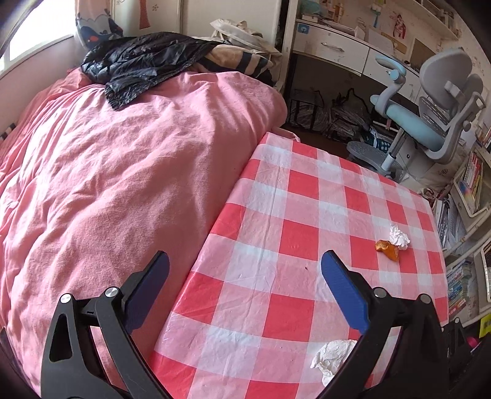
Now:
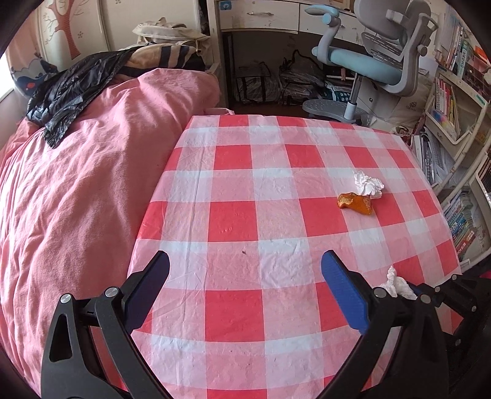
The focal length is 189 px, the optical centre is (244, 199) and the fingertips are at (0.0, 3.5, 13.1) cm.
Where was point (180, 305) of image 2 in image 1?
[246, 302]
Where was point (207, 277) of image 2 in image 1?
[275, 283]
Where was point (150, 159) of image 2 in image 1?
[230, 161]
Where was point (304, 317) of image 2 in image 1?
[339, 327]
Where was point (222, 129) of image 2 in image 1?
[295, 155]
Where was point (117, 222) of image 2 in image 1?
[193, 212]
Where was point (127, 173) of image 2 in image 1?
[210, 168]
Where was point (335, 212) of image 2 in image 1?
[372, 253]
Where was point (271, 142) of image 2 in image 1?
[334, 181]
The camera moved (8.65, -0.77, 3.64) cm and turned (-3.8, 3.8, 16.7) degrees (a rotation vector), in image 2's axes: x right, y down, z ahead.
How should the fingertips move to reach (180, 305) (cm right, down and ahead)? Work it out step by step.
Match in image 1: (246, 302)
Lens distortion: too large to triangulate
Depth by eye ≈ 16.3 cm
Right of the camera ≈ -6.5 cm
Down from the camera ≈ 10.8 cm
Offset = (right, down, depth) - fingertips = (-6.5, 10.8, 16.3) - (0.0, 3.5, 13.1) = (-6.5, 7.3, 3.2) cm
Would closing now pinch that exact spot? no
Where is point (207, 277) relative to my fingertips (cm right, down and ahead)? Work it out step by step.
Match in image 1: (275, 283)
Lens distortion: too large to triangulate
Depth by eye ≈ 18.3 cm
Right of the camera ≈ -3.8 cm
Down from the camera ≈ 8.2 cm
Offset = (right, down, depth) - fingertips = (-3.8, 8.2, 18.3) - (0.0, 3.5, 13.1) = (-3.8, 4.7, 5.2) cm
Would closing now pinch that exact spot? no
